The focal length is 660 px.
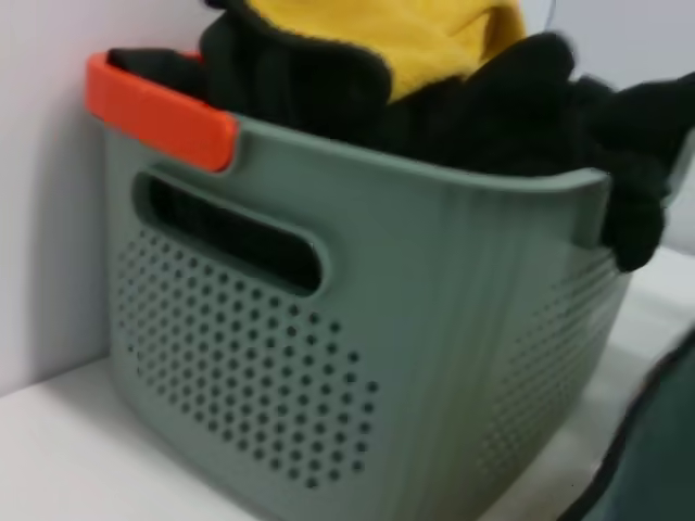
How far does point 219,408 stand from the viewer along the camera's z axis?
31.8cm

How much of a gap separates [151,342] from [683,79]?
0.352 meters

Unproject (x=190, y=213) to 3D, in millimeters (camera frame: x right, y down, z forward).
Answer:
(-67, -23, 298)

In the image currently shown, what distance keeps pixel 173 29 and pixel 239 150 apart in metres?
0.160

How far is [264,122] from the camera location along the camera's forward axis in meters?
0.274

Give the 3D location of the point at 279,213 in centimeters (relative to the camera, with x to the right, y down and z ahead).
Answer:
(-2.3, -1.9, 25.3)

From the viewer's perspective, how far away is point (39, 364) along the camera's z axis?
0.395m

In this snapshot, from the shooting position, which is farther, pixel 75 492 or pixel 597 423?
pixel 597 423

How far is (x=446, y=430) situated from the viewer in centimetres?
26.6

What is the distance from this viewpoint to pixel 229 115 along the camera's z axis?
0.825 ft

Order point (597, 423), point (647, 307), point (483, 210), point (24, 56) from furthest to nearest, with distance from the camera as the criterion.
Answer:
1. point (647, 307)
2. point (597, 423)
3. point (24, 56)
4. point (483, 210)

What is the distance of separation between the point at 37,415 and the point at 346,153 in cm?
25.8

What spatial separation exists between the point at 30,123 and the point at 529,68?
0.237 meters

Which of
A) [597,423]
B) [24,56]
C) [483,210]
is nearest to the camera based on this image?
[483,210]

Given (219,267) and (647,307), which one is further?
(647,307)

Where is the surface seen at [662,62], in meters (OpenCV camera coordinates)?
(0.380, -0.237, 0.788)

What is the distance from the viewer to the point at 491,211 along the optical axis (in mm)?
220

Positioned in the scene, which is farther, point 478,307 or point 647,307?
point 647,307

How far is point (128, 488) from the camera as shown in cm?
33.5

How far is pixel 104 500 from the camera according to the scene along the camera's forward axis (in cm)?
32.5

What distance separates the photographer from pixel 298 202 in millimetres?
246

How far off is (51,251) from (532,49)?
269 mm

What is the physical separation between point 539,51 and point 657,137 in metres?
0.169
